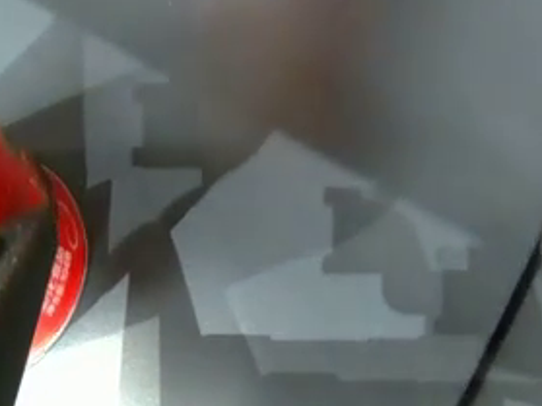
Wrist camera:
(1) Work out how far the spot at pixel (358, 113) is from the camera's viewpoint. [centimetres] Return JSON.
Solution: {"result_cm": 21.1}
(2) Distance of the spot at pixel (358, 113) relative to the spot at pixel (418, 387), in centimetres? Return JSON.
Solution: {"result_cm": 8.9}
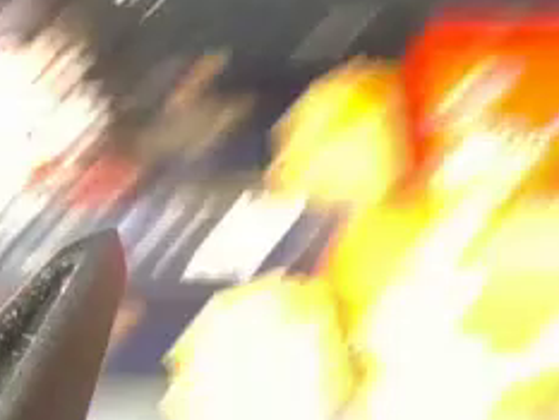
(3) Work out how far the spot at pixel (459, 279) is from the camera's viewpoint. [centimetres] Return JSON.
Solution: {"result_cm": 28.9}
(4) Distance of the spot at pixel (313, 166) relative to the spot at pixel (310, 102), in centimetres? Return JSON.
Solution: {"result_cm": 4.6}
